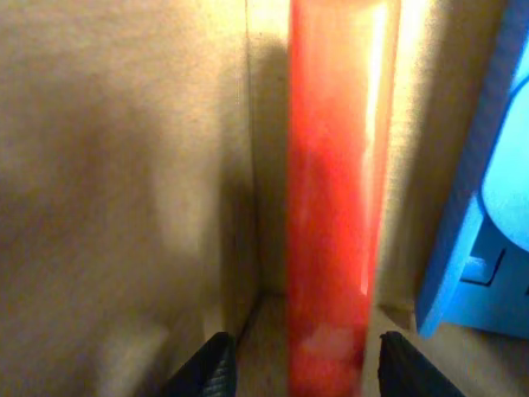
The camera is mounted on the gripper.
**Question:** I'd like the distance from the camera to the glossy orange stick.
Options: 2.6 in | 9.7 in | 1.3 in | 5.0 in
**Answer:** 2.6 in

**Question:** Which direction, up or down in its own view, must the hand go to point right at the glossy orange stick?
Options: down | up
**Answer:** up

